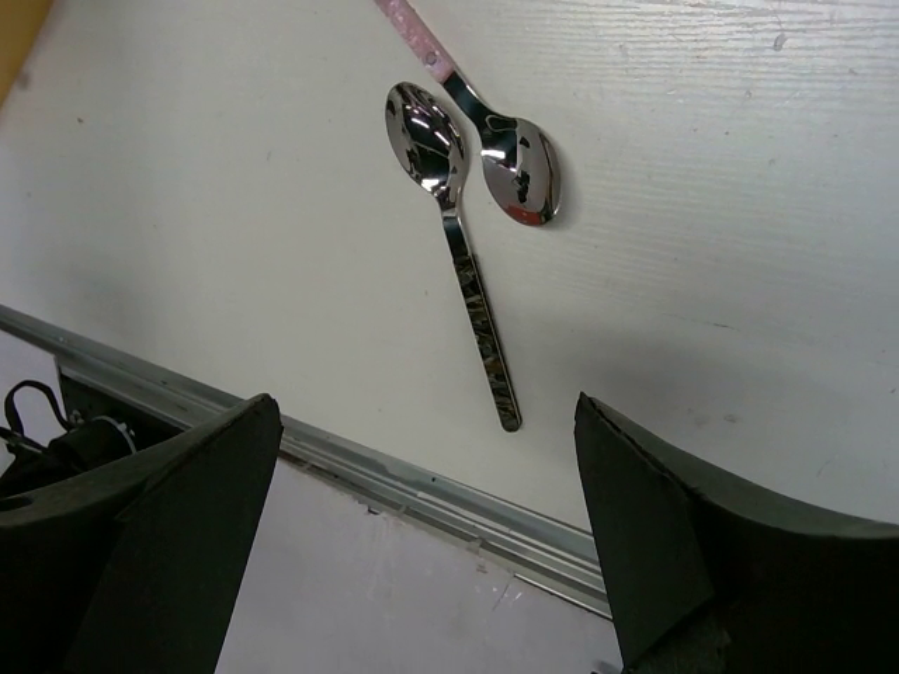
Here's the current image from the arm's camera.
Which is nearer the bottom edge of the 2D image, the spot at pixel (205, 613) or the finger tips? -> The spot at pixel (205, 613).
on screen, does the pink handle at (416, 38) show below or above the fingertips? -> Above.
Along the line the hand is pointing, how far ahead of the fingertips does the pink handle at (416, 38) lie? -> 229 millimetres.
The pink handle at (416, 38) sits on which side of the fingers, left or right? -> Left.
